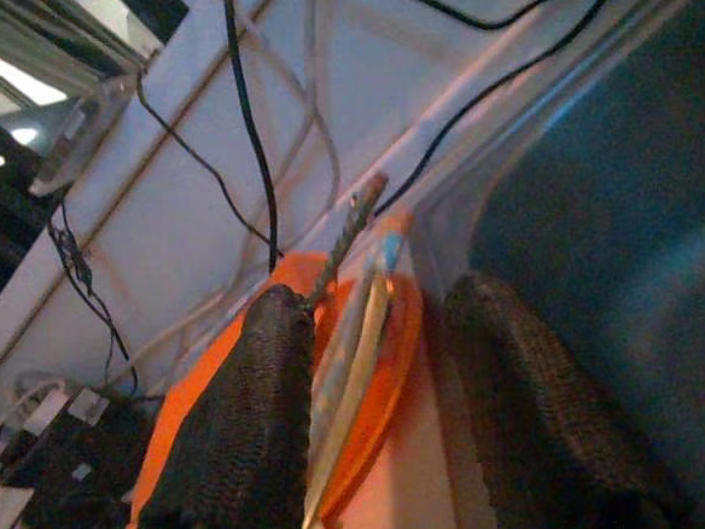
Prompt: Camera-to-pixel column 407, row 180 range?
Response: Roughly 0.447m

Prompt: Looking at this photo, what's the depth of pixel column 426, row 58?
Response: Roughly 0.404m

Prompt: Measure pixel column 426, row 58 to pixel column 127, row 300, straight line.
Response: Roughly 0.396m

